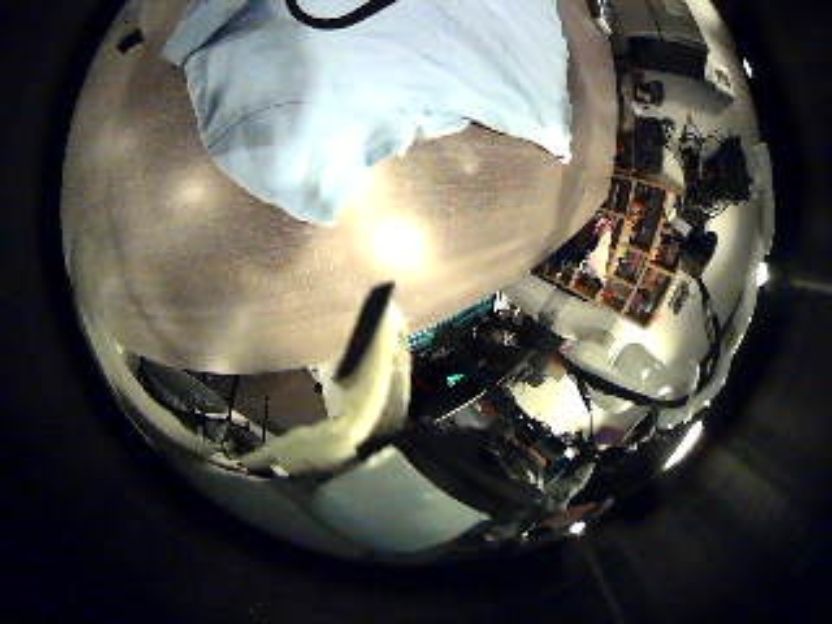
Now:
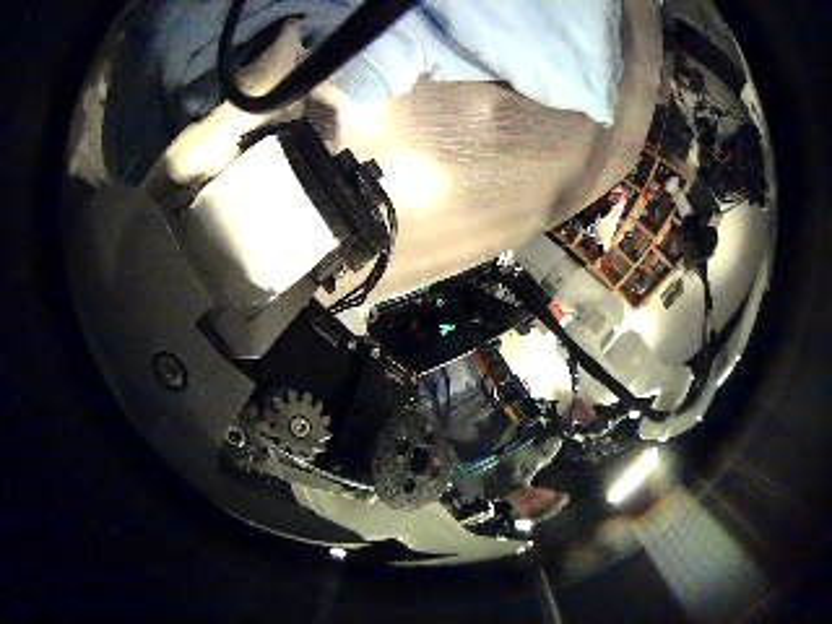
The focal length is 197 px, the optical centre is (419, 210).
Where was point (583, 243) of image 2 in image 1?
[580, 281]
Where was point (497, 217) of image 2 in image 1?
[483, 258]
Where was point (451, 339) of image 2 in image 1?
[458, 388]
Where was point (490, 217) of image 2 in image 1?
[476, 259]
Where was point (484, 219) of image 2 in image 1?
[472, 261]
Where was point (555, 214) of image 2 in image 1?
[535, 252]
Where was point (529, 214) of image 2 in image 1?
[510, 254]
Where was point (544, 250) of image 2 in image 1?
[535, 288]
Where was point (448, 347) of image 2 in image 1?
[457, 395]
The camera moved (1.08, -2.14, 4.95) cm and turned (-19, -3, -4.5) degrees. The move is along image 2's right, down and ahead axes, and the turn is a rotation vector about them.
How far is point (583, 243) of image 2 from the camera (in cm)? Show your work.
In image 1: (580, 281)
Lens distortion: too large to triangulate
Depth ≈ 203.4 cm
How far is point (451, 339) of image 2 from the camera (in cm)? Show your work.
In image 1: (458, 388)
Lens distortion: too large to triangulate
Depth ≈ 41.1 cm
